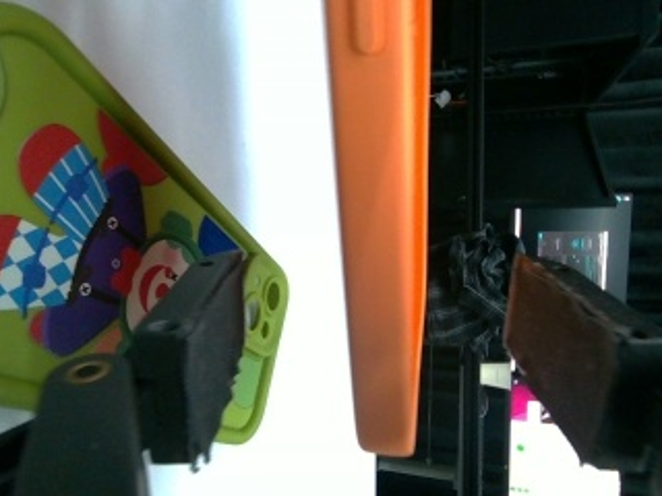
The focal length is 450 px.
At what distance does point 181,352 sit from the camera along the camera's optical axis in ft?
0.218

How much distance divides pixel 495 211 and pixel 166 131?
1.312 m

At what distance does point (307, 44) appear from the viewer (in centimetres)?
26.3

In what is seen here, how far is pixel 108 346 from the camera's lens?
4.39 inches

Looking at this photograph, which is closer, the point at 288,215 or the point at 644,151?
the point at 288,215

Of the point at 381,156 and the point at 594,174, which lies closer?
the point at 381,156

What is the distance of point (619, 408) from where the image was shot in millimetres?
68

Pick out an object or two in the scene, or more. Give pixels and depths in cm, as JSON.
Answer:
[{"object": "green phone case", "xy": [19, 207], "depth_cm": 8.9}]

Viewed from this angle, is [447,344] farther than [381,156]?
Yes

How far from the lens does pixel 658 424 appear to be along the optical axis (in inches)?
2.57

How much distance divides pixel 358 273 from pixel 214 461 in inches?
5.45

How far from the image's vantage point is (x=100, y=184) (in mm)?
108

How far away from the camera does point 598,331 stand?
0.071m

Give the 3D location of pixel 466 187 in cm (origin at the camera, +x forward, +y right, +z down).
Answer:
(105.7, 31.9, -14.4)

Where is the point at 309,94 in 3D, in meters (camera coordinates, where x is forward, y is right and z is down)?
(0.266, -0.013, -0.091)

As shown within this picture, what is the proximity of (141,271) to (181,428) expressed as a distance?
0.063 m

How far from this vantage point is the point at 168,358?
0.219ft

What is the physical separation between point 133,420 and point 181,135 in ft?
0.393
